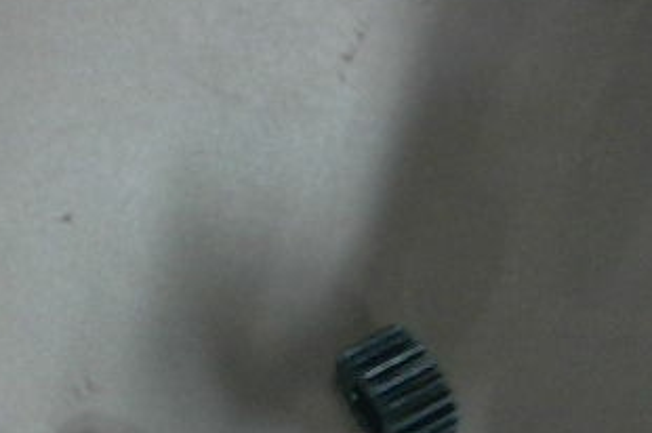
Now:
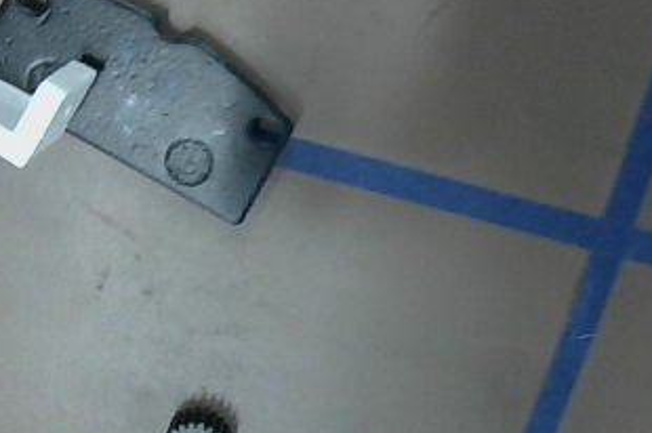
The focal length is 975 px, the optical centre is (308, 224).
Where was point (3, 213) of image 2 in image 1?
out of view
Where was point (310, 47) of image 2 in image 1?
out of view
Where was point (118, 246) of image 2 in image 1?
out of view
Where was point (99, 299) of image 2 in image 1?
[345, 79]
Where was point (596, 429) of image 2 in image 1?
out of view
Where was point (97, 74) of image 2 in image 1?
out of view
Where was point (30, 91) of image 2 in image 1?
out of view
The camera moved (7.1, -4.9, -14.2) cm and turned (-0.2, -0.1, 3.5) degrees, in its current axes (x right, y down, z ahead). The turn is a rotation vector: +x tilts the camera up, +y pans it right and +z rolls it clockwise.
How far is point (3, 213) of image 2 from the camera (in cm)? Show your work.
In image 1: out of view, so can't triangulate
Estimated depth ≈ 30.1 cm
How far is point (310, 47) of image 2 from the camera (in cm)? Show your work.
In image 1: out of view, so can't triangulate
Estimated depth ≈ 28.3 cm
